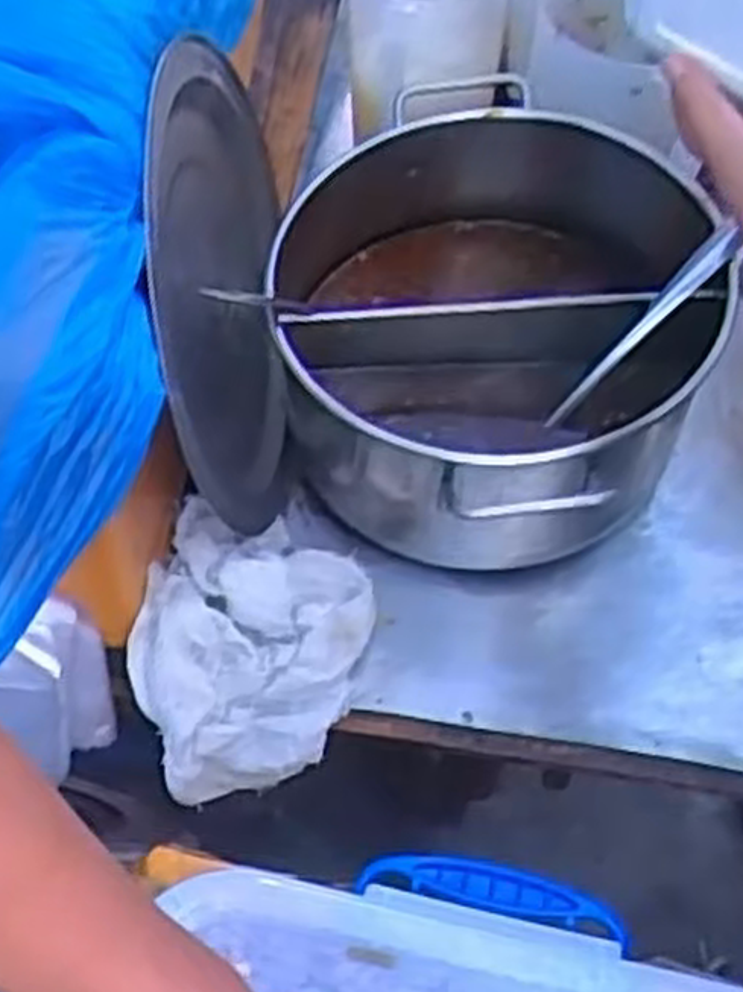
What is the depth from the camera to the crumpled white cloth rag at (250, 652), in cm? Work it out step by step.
Edges: (286, 521), (180, 805)
Real span parallel to the image plane ~ 21.0 cm
Span in the image = sqrt((286 - 180)**2 + (805 - 521)**2) = 303 px
Focal length ~ 1200 px
Distance from the camera = focal length * real span / span in the image = 1200 * 21.0 / 303 = 83.2 cm
